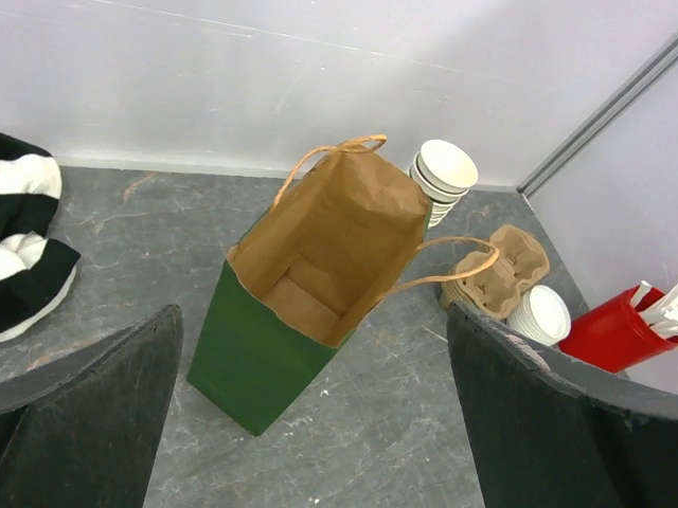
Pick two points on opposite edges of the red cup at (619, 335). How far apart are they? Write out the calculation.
Actual span ≈ 10.2 cm
Edges: (602, 304), (635, 364)
Span in the image = sqrt((635 - 602)^2 + (364 - 304)^2) = 68 px
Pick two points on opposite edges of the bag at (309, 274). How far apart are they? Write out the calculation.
Actual span ≈ 29.6 cm
Edges: (193, 360), (422, 192)
Span in the image = sqrt((422 - 193)^2 + (360 - 192)^2) = 284 px
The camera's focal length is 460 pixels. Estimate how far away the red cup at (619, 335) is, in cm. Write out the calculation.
Depth = focal length * actual span / span in the image = 460 * 10.2 / 68 = 69.0 cm
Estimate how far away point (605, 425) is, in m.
0.067
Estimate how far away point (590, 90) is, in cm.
83.3
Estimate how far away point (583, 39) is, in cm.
72.9
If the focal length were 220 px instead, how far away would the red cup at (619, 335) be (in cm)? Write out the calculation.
Depth = focal length * actual span / span in the image = 220 * 10.2 / 68 = 33.0 cm
